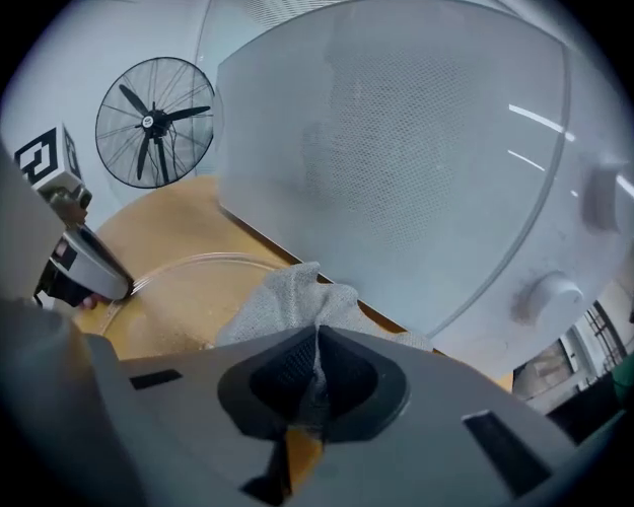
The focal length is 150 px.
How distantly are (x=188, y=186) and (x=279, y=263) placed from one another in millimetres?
500

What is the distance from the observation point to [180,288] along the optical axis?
0.422 ft

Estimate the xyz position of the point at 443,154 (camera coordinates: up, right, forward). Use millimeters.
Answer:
(52, 66, 58)

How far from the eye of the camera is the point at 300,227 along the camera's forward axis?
147mm

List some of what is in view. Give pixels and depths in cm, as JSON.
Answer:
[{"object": "cloth", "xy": [285, 303], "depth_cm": 11.8}, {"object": "microwave", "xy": [417, 164], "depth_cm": 6.9}]

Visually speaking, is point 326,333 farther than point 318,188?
No

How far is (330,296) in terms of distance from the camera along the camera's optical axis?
0.124 metres

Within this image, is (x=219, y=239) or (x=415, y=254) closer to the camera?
(x=415, y=254)

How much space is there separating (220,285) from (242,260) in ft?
0.125

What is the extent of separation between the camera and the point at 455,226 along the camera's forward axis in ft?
0.225

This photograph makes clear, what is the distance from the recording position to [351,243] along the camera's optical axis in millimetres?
120

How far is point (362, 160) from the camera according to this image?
0.285 ft

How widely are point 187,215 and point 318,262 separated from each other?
11.28 inches

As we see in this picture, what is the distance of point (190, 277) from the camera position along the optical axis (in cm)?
14.0

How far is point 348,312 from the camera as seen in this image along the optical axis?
12.0 cm

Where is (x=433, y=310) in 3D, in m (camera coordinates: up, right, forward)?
(-0.043, 0.087, 0.095)

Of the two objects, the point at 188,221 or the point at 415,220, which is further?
the point at 188,221

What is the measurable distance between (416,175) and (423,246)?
43 mm
